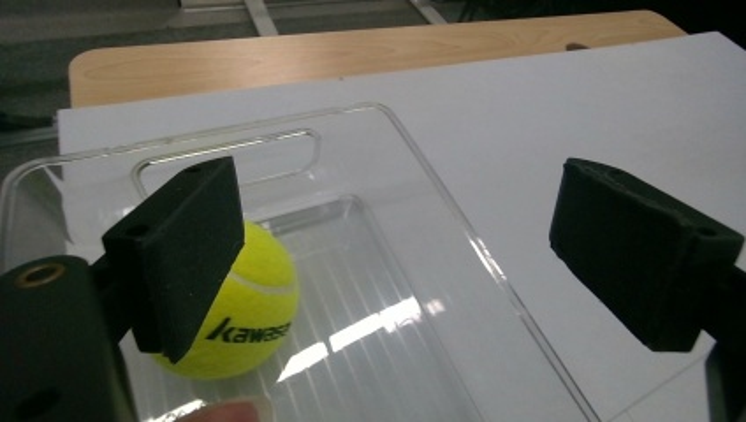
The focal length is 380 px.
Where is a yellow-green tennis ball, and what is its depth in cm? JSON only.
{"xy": [255, 305], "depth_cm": 14.2}
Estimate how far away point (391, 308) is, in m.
0.213
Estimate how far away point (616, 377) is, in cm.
21.5
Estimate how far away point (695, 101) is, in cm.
42.8
